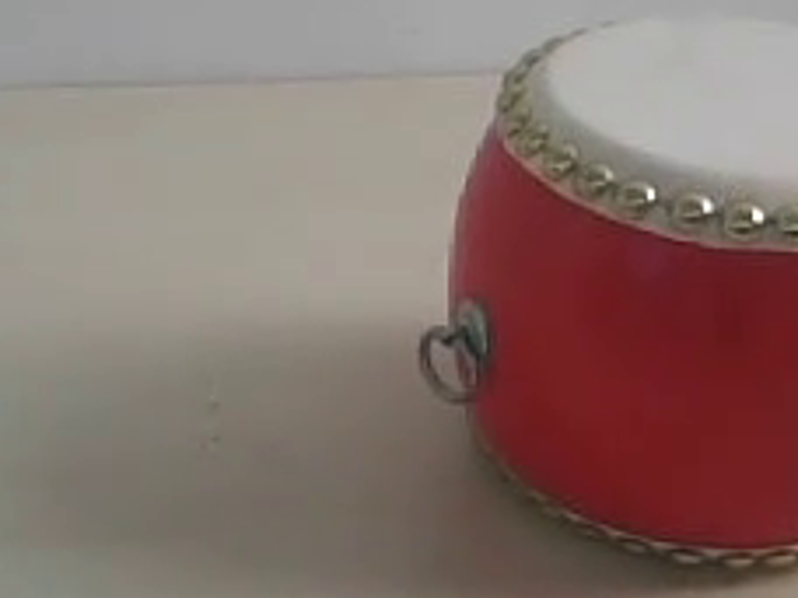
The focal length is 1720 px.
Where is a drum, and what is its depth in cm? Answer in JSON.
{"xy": [712, 337], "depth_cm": 38.4}
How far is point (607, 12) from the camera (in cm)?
68.7
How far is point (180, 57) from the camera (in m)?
0.66
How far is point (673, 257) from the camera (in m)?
0.38
